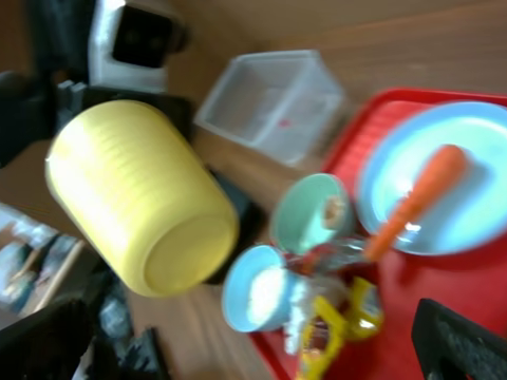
In 3D, how far are the fingertips from the red tray seen at (486,281) in inches? Leave out the unit.

12.0

How far back from the lens is the yellow cup seen at (141,196) in inches? Leave out the unit.

5.5

How far ahead of the fingertips is the smooth orange carrot seen at (446,167), measured along the gripper's pointing direction in inches? Leave out the unit.

9.8

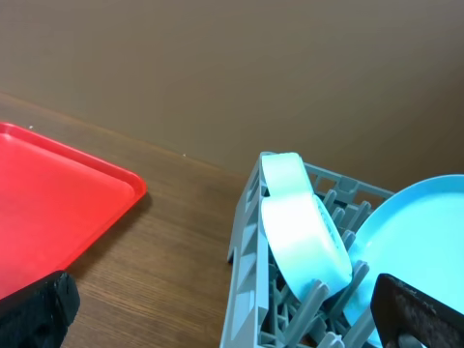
In 3D, how far are the fingertips from the red tray seen at (19,197) in inches? Leave out the unit.

14.8

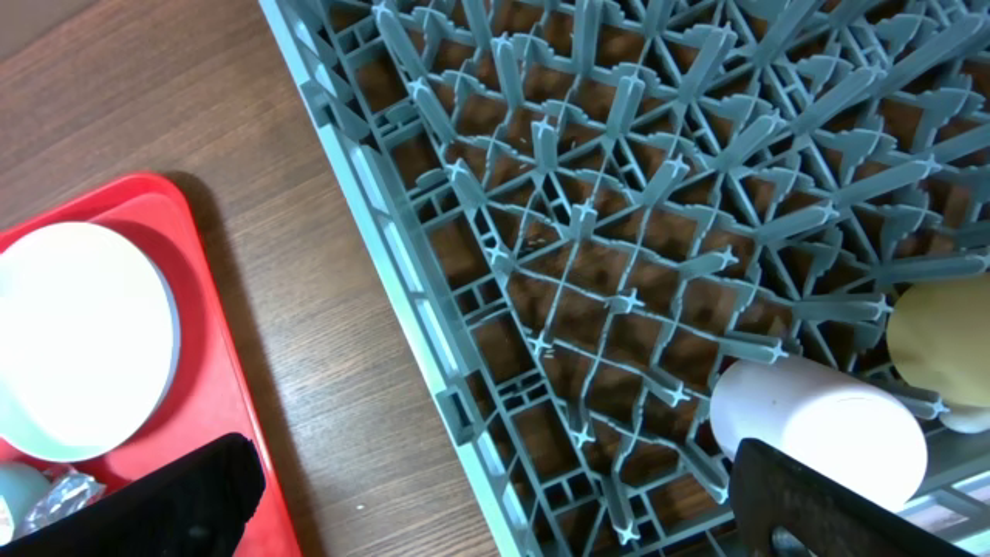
In 3D, how far are the fingertips from the red tray seen at (139,206) in inches? Leave out the unit.

17.1

